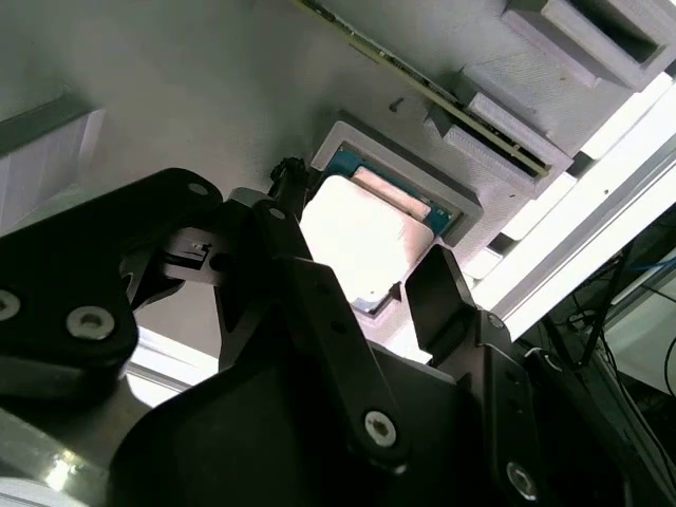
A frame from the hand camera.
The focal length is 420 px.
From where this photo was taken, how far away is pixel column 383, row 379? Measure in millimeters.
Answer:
Looking through the camera, pixel column 383, row 379 is about 74 millimeters away.
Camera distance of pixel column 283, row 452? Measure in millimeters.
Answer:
The camera is separated from pixel column 283, row 452 by 62 millimeters.
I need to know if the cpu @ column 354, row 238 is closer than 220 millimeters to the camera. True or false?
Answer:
True.
